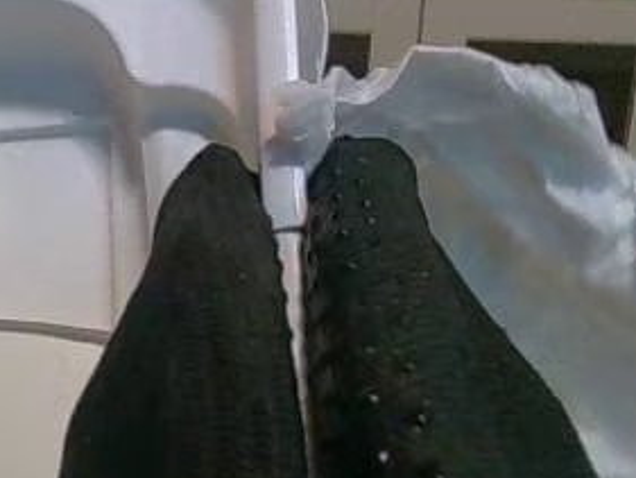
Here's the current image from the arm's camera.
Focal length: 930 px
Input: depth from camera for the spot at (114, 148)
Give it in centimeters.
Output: 12.8 centimeters
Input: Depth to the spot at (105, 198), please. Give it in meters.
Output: 0.125 meters
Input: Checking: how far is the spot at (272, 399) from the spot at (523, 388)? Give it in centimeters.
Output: 1.7 centimeters
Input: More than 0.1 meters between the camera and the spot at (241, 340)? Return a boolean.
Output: false
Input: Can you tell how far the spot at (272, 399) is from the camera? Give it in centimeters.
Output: 6.4 centimeters
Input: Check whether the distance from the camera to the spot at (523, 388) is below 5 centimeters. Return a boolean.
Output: false
